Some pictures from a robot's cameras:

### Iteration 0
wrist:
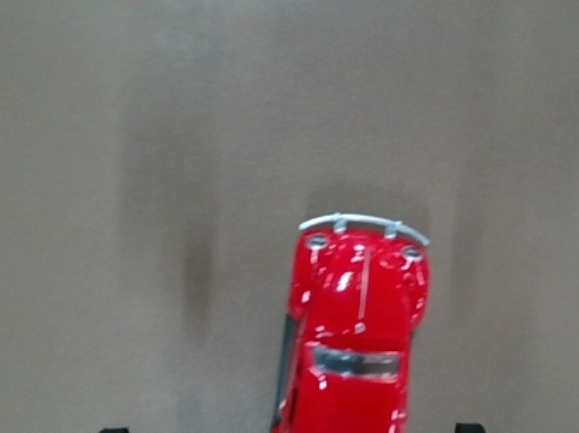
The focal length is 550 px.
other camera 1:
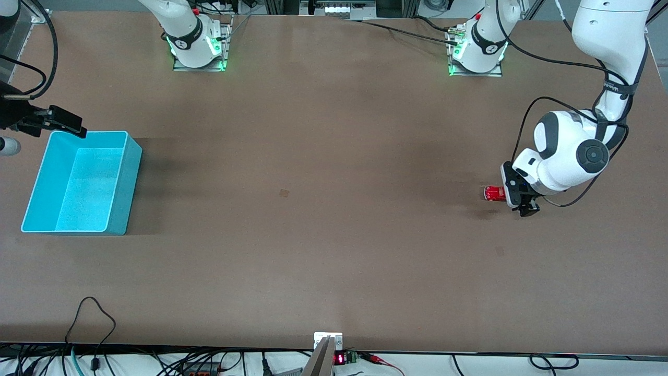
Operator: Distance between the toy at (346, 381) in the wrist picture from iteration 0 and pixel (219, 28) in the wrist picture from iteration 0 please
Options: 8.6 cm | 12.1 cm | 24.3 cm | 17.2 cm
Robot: 12.1 cm
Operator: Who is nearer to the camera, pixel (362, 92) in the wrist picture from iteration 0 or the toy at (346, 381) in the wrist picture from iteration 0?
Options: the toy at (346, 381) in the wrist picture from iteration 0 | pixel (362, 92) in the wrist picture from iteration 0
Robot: the toy at (346, 381) in the wrist picture from iteration 0

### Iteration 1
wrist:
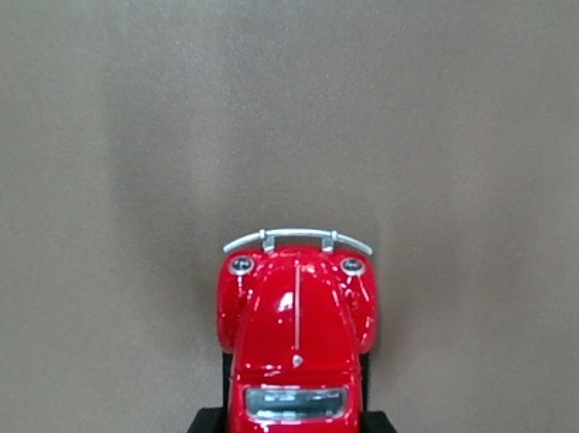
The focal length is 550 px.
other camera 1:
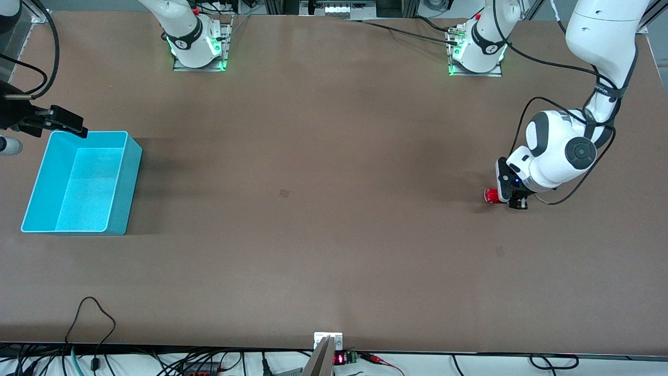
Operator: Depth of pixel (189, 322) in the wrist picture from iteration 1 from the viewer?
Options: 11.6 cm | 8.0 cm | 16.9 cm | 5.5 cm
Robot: 16.9 cm
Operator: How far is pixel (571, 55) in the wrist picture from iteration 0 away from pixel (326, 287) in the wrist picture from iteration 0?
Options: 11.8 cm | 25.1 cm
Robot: 11.8 cm

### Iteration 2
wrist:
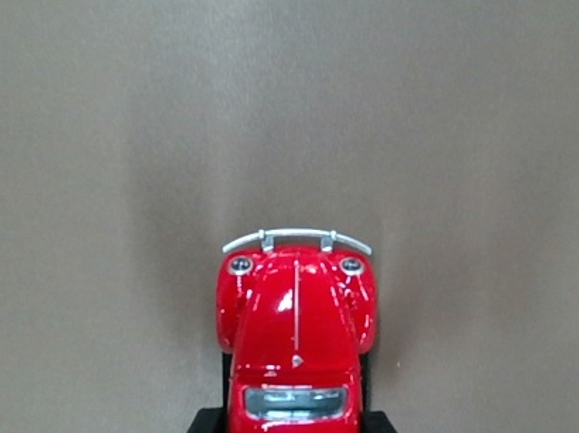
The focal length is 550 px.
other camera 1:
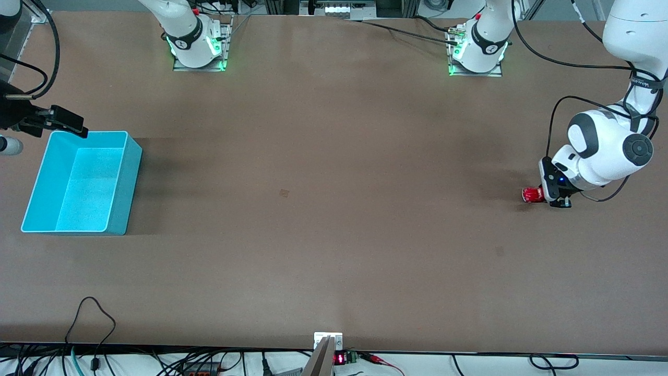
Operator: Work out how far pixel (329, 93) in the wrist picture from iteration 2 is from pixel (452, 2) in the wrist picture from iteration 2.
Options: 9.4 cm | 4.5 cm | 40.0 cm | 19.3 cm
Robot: 4.5 cm
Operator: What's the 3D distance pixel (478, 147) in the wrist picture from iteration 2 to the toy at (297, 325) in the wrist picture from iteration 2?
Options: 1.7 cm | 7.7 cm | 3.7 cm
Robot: 7.7 cm
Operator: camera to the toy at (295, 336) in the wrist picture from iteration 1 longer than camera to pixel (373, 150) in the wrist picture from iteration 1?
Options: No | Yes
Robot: No
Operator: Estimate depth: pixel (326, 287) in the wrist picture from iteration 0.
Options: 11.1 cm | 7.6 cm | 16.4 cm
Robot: 16.4 cm
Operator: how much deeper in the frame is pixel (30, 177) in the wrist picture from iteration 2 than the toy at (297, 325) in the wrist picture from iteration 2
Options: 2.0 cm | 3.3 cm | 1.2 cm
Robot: 3.3 cm
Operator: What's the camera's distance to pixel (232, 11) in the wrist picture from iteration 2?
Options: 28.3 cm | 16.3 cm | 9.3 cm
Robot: 16.3 cm
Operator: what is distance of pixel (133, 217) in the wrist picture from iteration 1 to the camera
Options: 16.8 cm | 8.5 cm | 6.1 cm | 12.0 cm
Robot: 16.8 cm
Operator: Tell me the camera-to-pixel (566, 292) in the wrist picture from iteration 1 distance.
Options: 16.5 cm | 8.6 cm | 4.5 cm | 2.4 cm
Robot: 16.5 cm
